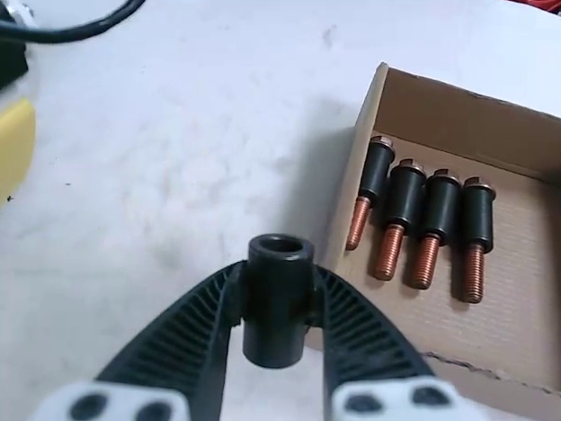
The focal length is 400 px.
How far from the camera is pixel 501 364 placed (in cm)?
19.5

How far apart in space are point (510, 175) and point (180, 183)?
20.5 cm

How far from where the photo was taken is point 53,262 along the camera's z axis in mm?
196

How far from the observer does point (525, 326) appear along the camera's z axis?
0.21 metres

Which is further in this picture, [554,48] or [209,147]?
[554,48]

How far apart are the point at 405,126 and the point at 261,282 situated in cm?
17.4

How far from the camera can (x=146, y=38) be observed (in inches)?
11.40

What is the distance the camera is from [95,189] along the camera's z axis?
21.9 centimetres

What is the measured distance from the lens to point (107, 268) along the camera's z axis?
0.20m

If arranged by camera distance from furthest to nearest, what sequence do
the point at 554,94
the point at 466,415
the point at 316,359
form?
1. the point at 554,94
2. the point at 316,359
3. the point at 466,415

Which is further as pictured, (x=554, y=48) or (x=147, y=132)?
(x=554, y=48)

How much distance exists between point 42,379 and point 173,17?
10.01 inches

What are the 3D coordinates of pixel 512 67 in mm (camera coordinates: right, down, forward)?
(188, -115, 324)

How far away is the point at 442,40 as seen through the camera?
1.087ft

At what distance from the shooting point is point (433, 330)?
0.20 m

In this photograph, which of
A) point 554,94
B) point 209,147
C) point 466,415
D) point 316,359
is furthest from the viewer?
point 554,94

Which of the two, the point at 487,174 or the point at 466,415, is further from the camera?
the point at 487,174

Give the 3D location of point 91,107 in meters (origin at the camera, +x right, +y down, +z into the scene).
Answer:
(-0.114, -0.062, 0.249)

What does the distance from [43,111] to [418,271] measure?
231mm

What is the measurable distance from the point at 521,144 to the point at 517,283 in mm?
83

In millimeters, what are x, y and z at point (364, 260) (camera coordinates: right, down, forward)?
(45, 27, 214)

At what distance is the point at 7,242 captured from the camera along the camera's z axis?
0.650 feet

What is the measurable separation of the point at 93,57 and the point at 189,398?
26.1 centimetres
